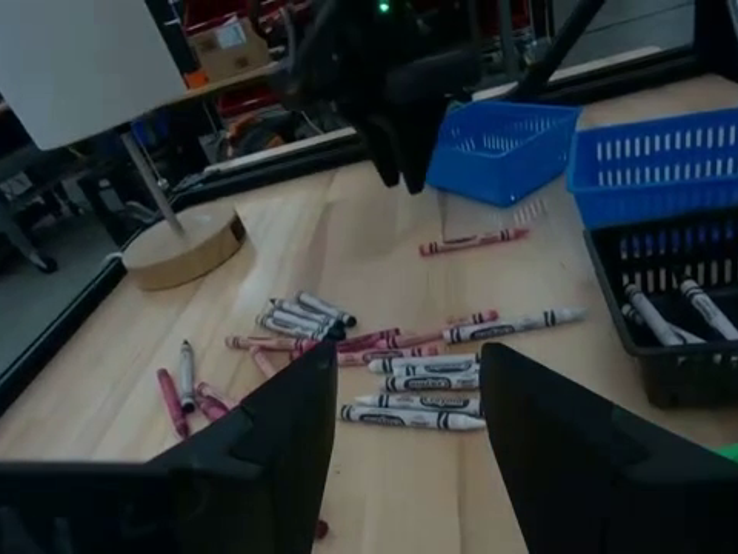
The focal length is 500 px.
Q: What depth does the camera see the spot at 228,357 at (inches)? Number only.
A: 15.6
Q: Camera-to-spot at 85,308 range (inches)? Number only.
A: 21.2
Q: From where this photo was taken, how far away is the spot at 325,254 (inches)? Number only.
A: 19.4
